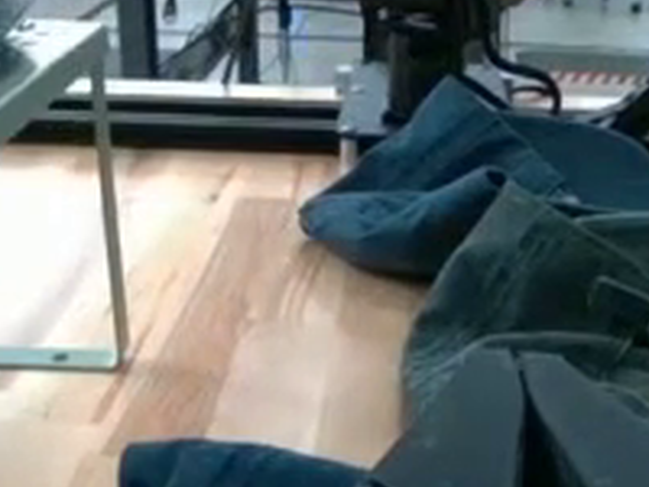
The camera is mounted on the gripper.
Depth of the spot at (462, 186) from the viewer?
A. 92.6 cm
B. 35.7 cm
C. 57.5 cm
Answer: C. 57.5 cm
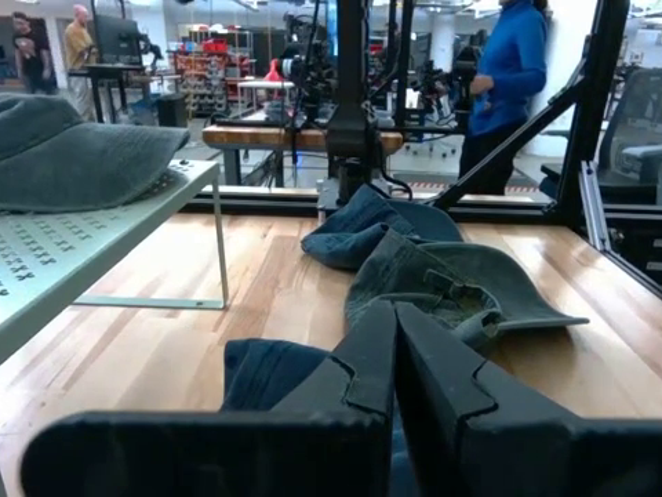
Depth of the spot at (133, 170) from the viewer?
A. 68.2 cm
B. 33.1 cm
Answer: B. 33.1 cm
